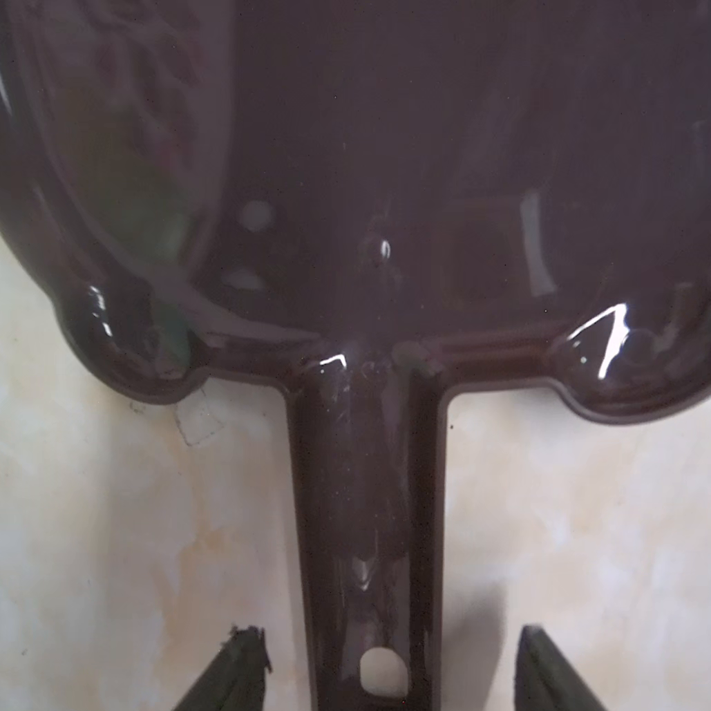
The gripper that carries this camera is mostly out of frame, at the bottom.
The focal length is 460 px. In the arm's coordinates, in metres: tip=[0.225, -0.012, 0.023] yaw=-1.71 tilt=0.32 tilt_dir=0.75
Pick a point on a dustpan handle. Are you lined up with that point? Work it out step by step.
Dustpan handle: at (370, 503)
Spot straight below the gripper: (393, 613)
Gap right in the image ≈ -0.006 m
Gap up in the image ≈ 0.025 m
Image right, in the arm's axes = (cos(yaw), sin(yaw)) = (cos(-1.71), sin(-1.71)) = (-0.139, -0.990)
Image up, in the arm's axes = (-sin(yaw), cos(yaw)) = (0.990, -0.139)
Move = gap right × image right + gap up × image up = -0.006 × (-0.139, -0.990) + 0.025 × (0.990, -0.139) = (0.026, 0.002) m
Goal = tip + move = (0.225, -0.012) + (0.026, 0.002) = (0.251, -0.010) m
Distance to move = √(0.026² + 0.002²) = 0.026 m
Lined up (within 0.02 m)? 0.026 ≥ 0.02, so no
